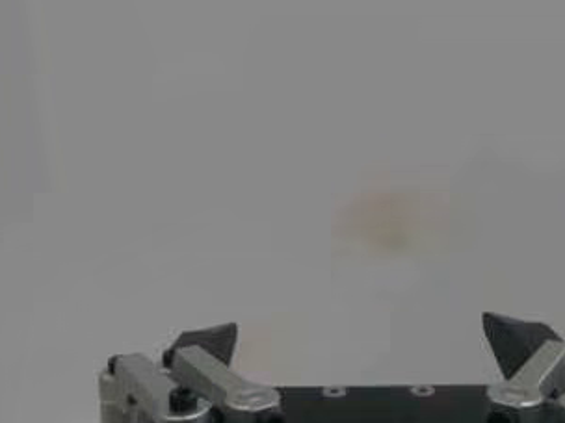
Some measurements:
How long would a straight line from pixel (486, 206) to pixel (246, 95) be?
A. 61.5 centimetres
B. 14.9 centimetres
C. 30.3 centimetres
Answer:
C.
Tell me the distance from the camera to pixel (268, 177).
A. 23.1 centimetres
B. 39.9 centimetres
C. 69.1 centimetres
D. 13.3 centimetres
Answer:
C.
How far does pixel (246, 95) lie from the point of view of this shot?
A. 69.3 centimetres
B. 124.1 centimetres
C. 38.7 centimetres
Answer:
A.
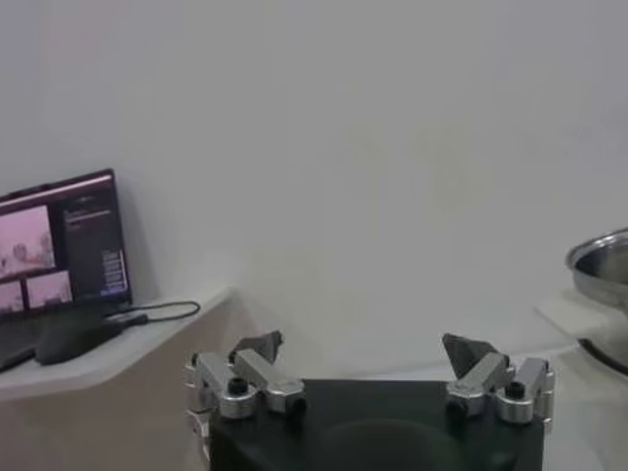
How long would a straight line from pixel (537, 135) to pixel (142, 41) be?
A. 173.2 centimetres
B. 269.7 centimetres
C. 71.5 centimetres
D. 111.3 centimetres
Answer:
C.
Tell me the distance from the camera to pixel (439, 254).
A. 69.8 centimetres
B. 33.0 centimetres
Answer:
A.
How far does pixel (142, 41) lie from the point of view of this shot?
A. 160.9 centimetres
B. 79.6 centimetres
Answer:
B.
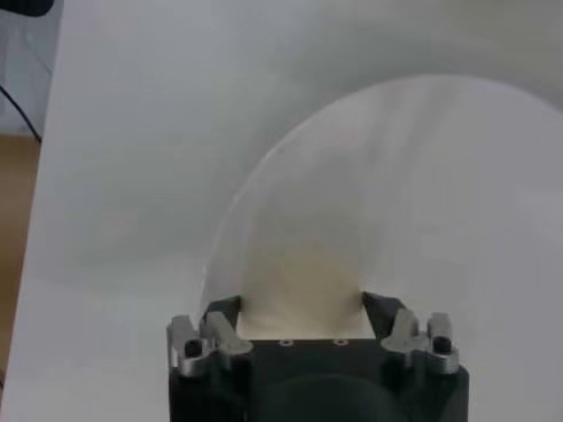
How long would a straight line from pixel (84, 90) to pixel (92, 321) be?
A. 14.3 centimetres
B. 3.8 centimetres
C. 7.3 centimetres
D. 1.9 centimetres
Answer:
A.
Tell me the distance from the camera to pixel (307, 141).
A. 22.1 centimetres
B. 47.9 centimetres
C. 103.7 centimetres
D. 10.2 centimetres
Answer:
A.
How far does pixel (503, 341) lie from the point of view of this shot?
A. 26.9 centimetres
B. 16.0 centimetres
Answer:
A.
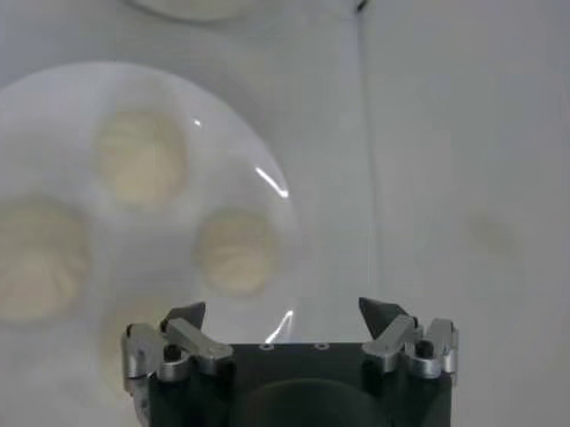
How long would a straight line from pixel (434, 193) to pixel (489, 58) be?
A. 10.4 centimetres
B. 16.7 centimetres
Answer:
B.
Tell me the distance from the camera to pixel (453, 22).
A. 49.9 centimetres
B. 23.2 centimetres
C. 107.1 centimetres
D. 10.8 centimetres
Answer:
A.
How far does pixel (490, 265) lie from the point of view of this shot?
A. 79.5 centimetres
B. 144.8 centimetres
C. 23.9 centimetres
D. 43.6 centimetres
Answer:
D.
